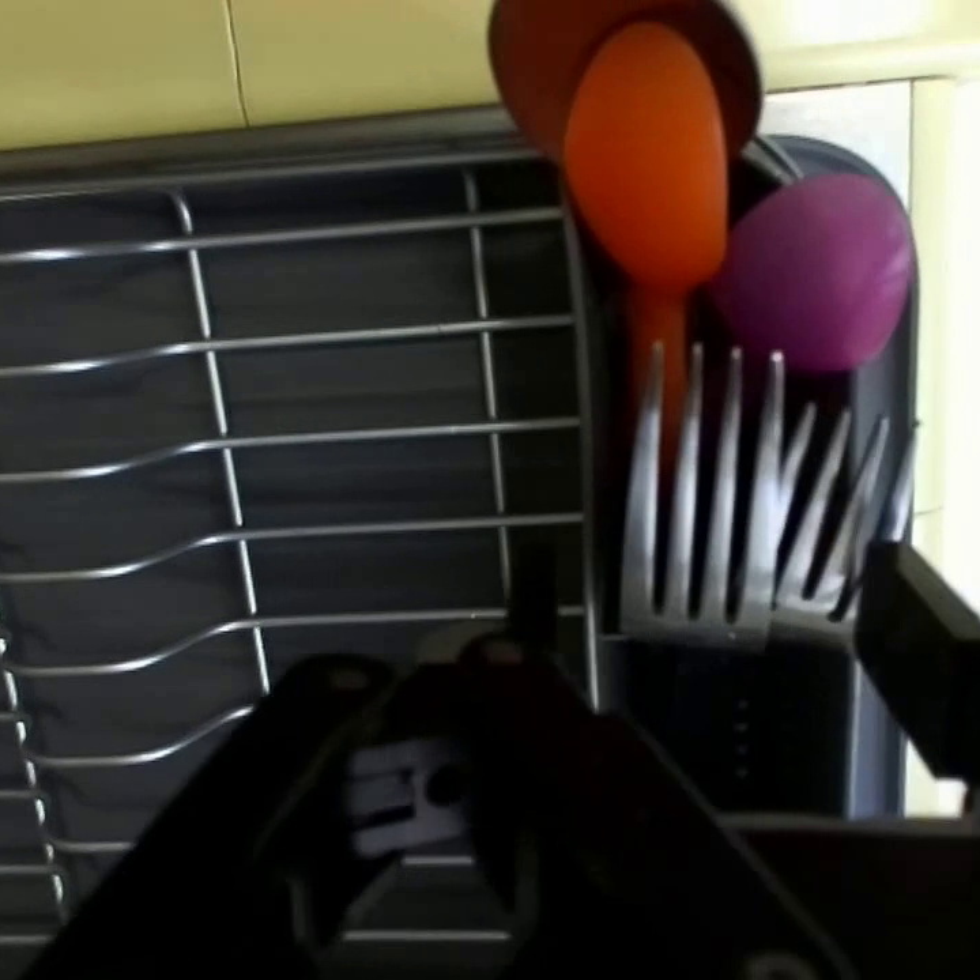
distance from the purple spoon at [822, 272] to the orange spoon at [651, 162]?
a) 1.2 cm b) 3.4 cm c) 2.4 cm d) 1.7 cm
b) 3.4 cm
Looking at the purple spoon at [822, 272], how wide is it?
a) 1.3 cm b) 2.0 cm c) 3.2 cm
c) 3.2 cm
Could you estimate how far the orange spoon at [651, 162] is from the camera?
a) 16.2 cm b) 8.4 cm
a) 16.2 cm
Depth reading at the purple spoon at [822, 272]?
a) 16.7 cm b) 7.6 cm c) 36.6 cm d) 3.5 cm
a) 16.7 cm
